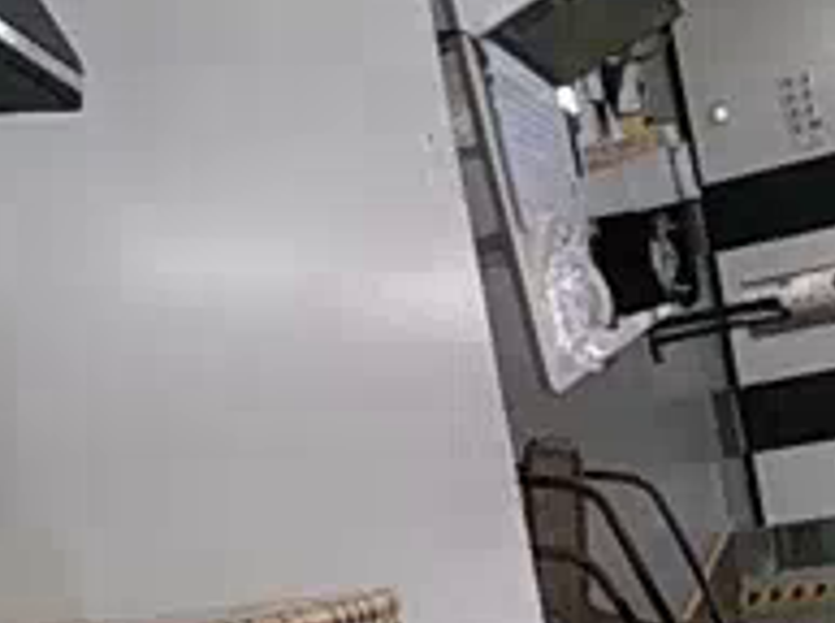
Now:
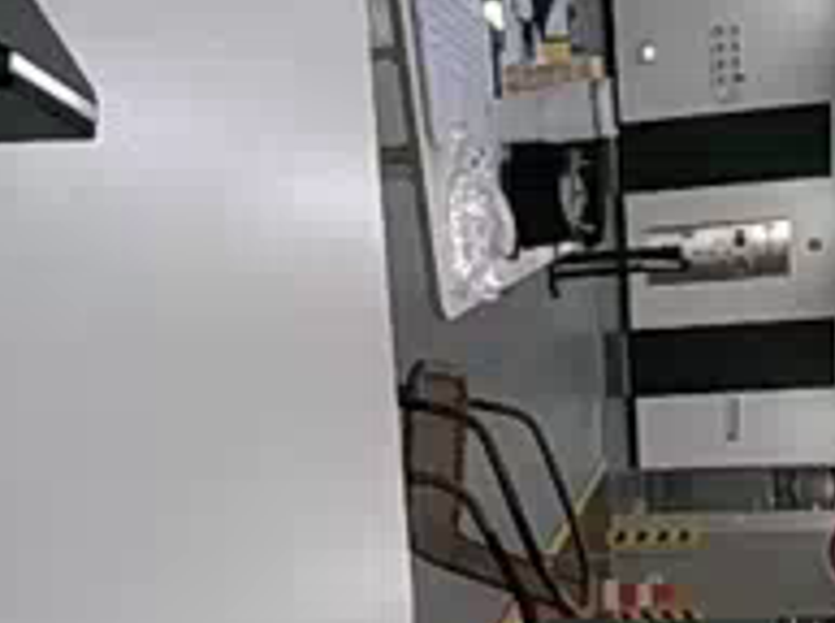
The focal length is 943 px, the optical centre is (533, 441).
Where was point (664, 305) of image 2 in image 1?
[769, 356]
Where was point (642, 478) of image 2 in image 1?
[769, 534]
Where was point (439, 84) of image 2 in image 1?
[522, 173]
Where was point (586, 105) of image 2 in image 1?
[666, 172]
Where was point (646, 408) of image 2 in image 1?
[765, 463]
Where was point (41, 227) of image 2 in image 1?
[186, 342]
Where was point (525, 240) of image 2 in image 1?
[623, 308]
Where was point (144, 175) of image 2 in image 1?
[269, 286]
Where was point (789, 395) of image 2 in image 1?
out of view
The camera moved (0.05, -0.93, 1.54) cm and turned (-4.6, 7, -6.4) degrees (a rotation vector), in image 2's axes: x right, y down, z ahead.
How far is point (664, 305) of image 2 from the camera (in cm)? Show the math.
Match in image 1: (769, 356)
Lens distortion: small
Without the rotation = (769, 356) rotated by (4.6, -7, 6.4) degrees = (663, 302)
Shift in y = 302 − 305 = -3 px, too small to triangulate
Estimated depth ≈ 1009.4 cm
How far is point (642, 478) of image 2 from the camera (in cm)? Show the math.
Match in image 1: (769, 534)
Lens distortion: small
Without the rotation = (769, 534) rotated by (4.6, -7, 6.4) degrees = (642, 476)
Shift in y = 476 − 478 = -2 px, too small to triangulate
Estimated depth ≈ 1042.2 cm
